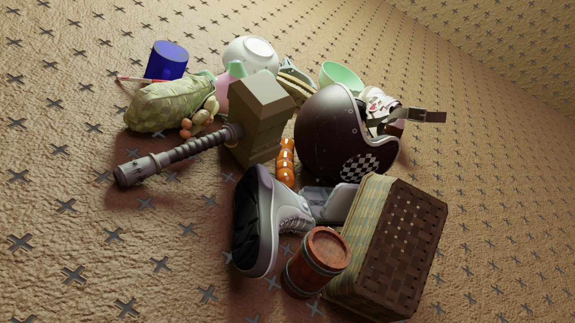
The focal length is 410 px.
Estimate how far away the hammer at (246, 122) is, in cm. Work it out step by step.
Edges: (119, 186), (272, 76)
True size across the line of sight ~ 34.8 cm
Apparent size = sqrt((272 - 119)**2 + (186 - 76)**2) = 188 px
Depth = focal length * true size / apparent size = 410 * 34.8 / 188 = 75.9 cm
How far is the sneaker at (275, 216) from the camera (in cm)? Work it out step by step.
Edges: (303, 197), (235, 267)
True size across the line of sight ~ 16.9 cm
Apparent size = sqrt((303 - 235)**2 + (267 - 197)**2) = 98 px
Depth = focal length * true size / apparent size = 410 * 16.9 / 98 = 70.7 cm
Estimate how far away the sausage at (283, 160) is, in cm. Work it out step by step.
Edges: (289, 137), (289, 188)
True size across the line of sight ~ 11.0 cm
Apparent size = 188 - 137 = 51 px
Depth = focal length * true size / apparent size = 410 * 11.0 / 51 = 88.4 cm
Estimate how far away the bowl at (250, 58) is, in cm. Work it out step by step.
Edges: (221, 56), (278, 56)
True size across the line of sight ~ 14.7 cm
Apparent size = 278 - 221 = 57 px
Depth = focal length * true size / apparent size = 410 * 14.7 / 57 = 105.7 cm
